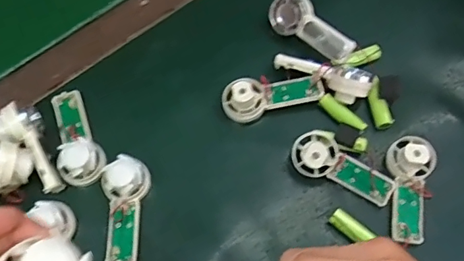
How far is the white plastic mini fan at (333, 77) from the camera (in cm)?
45.5
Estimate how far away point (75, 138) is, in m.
0.429
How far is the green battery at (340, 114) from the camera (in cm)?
45.8
